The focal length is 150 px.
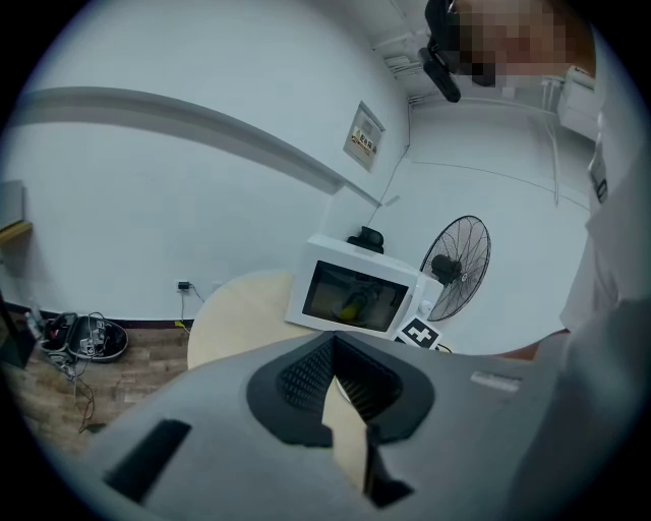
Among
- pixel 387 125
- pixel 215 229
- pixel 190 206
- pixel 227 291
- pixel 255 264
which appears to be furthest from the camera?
pixel 387 125

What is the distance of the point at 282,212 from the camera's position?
1160mm

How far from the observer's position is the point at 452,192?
1.26m

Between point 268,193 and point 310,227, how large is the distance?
1.616 ft

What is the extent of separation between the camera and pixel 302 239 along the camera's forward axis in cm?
138.5

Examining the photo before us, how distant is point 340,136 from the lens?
3.419ft

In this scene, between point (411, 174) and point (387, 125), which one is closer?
point (387, 125)

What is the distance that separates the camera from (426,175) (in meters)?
1.44

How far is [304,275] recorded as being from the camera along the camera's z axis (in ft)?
1.28

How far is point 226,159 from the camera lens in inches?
30.00

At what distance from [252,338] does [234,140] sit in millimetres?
1107

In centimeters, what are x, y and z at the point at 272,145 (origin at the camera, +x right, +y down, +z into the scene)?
(-39.3, -79.1, 88.9)

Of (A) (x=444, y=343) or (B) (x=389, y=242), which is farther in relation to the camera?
(B) (x=389, y=242)

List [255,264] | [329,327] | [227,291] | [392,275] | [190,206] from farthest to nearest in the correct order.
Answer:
1. [255,264]
2. [190,206]
3. [227,291]
4. [329,327]
5. [392,275]

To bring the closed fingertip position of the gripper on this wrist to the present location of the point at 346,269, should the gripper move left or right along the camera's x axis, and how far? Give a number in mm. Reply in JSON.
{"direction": "right", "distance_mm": 37}

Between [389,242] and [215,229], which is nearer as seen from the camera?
[215,229]

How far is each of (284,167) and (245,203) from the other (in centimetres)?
39.1

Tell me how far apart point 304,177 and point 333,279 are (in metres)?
1.07

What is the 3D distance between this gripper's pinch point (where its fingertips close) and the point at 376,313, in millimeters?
363

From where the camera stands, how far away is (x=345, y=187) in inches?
53.49

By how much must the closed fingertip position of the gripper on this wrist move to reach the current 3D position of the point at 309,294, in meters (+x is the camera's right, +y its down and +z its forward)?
(-0.059, 0.043, 0.296)

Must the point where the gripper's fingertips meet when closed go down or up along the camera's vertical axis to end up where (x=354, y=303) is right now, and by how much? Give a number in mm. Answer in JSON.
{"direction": "down", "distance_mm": 74}

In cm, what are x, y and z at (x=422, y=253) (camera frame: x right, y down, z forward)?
(98.1, -5.1, 146.2)

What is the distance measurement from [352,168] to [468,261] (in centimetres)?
118.4

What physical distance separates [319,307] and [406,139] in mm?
2324

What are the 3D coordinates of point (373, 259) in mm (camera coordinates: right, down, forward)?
(123, 3, 410)

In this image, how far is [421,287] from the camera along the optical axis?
0.40 meters
